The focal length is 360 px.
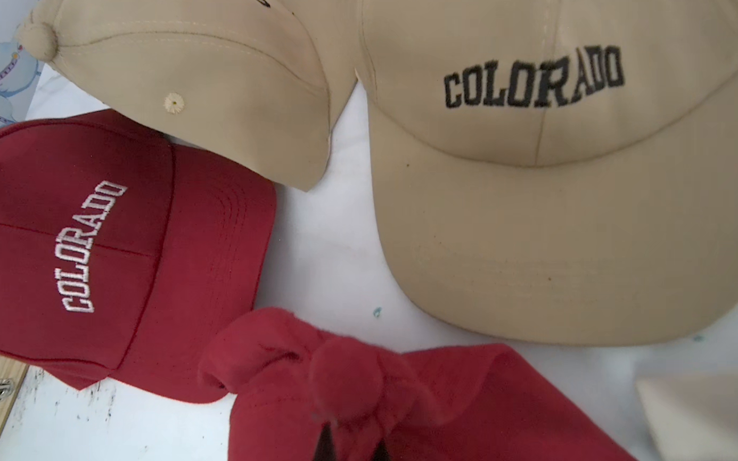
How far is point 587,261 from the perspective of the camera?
15.5 cm

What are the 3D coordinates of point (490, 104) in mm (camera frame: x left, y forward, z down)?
(-48, 149, -48)

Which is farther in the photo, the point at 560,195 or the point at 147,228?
the point at 147,228

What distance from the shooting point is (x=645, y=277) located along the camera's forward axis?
14.9 cm

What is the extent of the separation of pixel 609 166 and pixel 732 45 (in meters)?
0.054

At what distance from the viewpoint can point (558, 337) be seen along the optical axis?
15.5cm

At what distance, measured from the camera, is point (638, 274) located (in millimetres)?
149

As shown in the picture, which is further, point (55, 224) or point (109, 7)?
point (55, 224)

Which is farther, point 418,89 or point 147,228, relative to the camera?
point 147,228

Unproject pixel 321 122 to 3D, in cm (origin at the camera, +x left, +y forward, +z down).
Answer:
(2.8, 20.5, -5.7)

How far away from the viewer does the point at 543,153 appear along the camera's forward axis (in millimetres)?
157

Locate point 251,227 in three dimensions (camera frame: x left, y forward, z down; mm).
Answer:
(67, 198, -1)

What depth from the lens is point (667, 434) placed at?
0.450ft

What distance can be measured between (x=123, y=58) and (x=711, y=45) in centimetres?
23.6

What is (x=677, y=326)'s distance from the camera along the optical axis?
0.472ft

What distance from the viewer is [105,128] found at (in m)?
0.232

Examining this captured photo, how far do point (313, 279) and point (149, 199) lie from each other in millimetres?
112

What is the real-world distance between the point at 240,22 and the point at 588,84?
0.497 feet

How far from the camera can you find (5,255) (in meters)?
0.178

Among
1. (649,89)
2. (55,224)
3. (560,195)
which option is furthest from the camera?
(55,224)

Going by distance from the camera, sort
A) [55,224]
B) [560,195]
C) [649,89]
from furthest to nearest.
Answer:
[55,224] → [560,195] → [649,89]

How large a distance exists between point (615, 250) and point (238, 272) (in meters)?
0.176

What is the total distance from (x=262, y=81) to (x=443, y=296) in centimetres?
13.2
